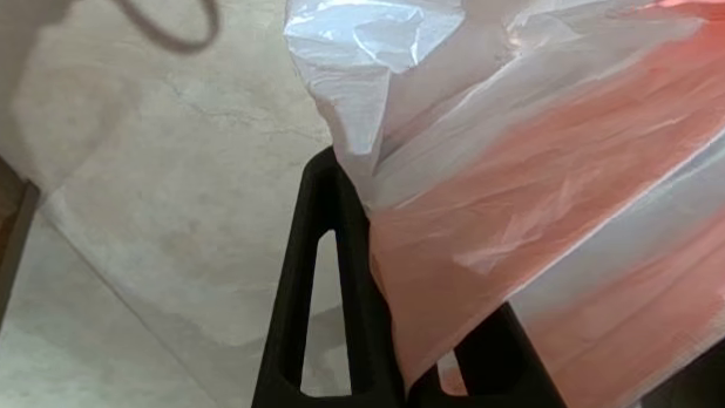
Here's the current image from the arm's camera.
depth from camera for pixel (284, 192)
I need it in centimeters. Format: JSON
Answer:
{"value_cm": 65.1}
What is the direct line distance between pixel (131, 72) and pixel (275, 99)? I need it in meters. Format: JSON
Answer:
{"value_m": 0.112}
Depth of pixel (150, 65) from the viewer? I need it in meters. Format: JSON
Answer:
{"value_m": 0.569}
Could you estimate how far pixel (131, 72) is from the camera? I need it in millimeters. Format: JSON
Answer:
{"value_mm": 570}
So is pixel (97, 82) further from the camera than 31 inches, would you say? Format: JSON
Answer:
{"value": false}
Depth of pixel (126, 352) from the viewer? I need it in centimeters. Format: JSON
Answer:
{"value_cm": 76.4}
